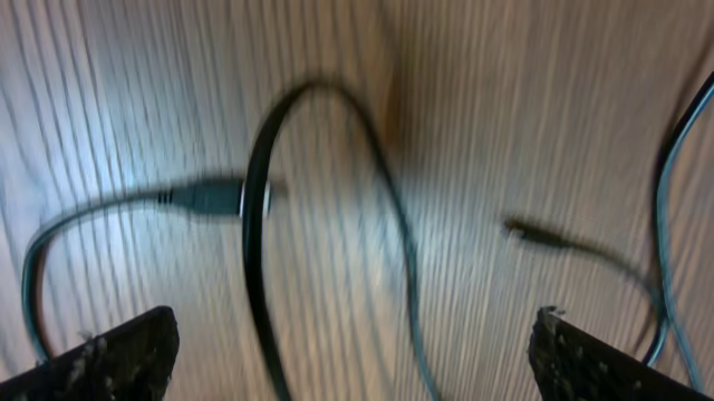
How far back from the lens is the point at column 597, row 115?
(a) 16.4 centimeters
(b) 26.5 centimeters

(a) 16.4 centimeters

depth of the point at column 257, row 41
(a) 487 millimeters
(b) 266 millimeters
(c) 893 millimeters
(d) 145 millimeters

(d) 145 millimeters

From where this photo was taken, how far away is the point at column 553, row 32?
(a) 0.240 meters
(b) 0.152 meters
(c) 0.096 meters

(b) 0.152 meters

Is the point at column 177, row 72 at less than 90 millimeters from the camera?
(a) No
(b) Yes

(a) No

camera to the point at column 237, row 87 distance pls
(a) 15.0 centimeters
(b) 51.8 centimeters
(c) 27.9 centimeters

(a) 15.0 centimeters

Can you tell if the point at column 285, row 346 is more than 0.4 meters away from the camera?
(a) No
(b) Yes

(a) No

